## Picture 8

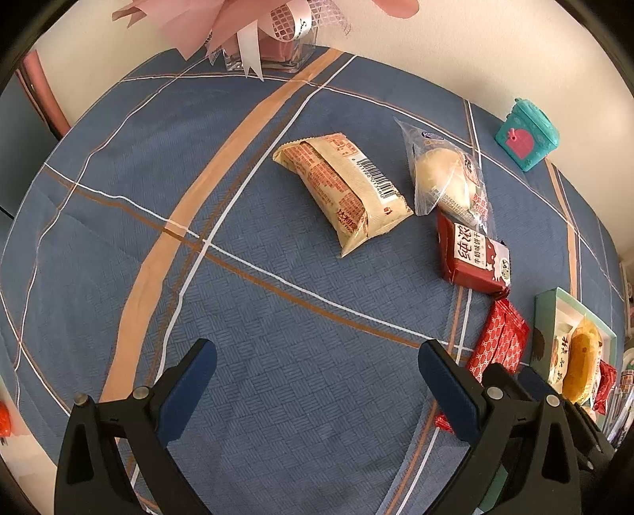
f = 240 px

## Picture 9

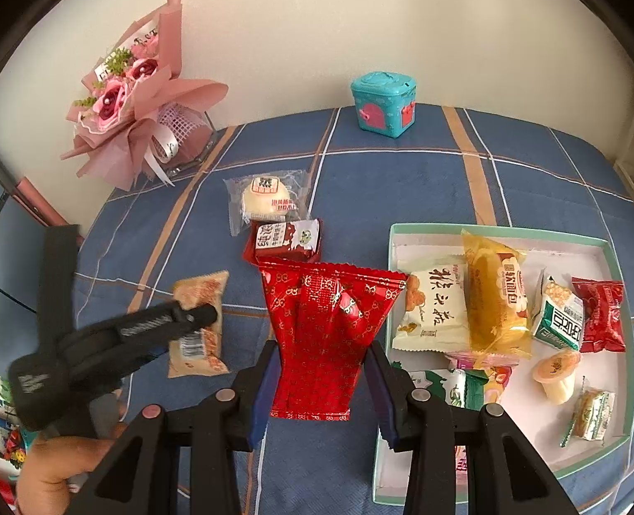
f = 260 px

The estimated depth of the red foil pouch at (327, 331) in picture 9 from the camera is 103 mm.
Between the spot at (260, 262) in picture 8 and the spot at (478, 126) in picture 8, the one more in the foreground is the spot at (260, 262) in picture 8.
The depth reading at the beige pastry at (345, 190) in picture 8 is 140 mm.
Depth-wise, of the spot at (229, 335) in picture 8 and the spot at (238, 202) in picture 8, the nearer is the spot at (229, 335) in picture 8.
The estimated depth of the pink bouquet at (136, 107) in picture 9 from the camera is 236 mm.
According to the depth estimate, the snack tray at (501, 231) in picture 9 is 196 mm from the camera.
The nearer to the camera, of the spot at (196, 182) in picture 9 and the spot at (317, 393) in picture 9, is the spot at (317, 393) in picture 9.
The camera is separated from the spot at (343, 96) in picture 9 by 403 mm.
